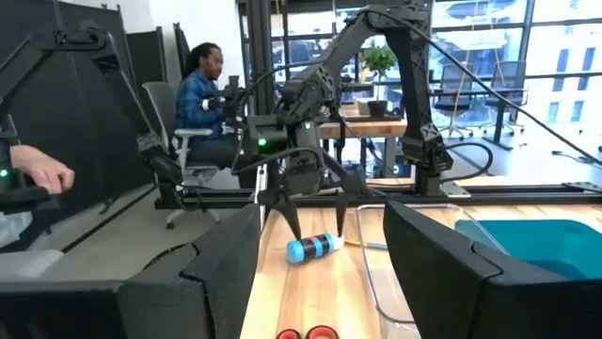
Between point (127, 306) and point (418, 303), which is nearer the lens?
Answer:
point (127, 306)
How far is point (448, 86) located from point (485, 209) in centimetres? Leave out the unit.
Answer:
415.9
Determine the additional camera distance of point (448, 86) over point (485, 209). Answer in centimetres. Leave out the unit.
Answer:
360.6
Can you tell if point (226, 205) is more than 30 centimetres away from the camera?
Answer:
yes
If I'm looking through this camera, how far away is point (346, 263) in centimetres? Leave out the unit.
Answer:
49.2
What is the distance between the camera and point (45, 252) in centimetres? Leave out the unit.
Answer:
67.4
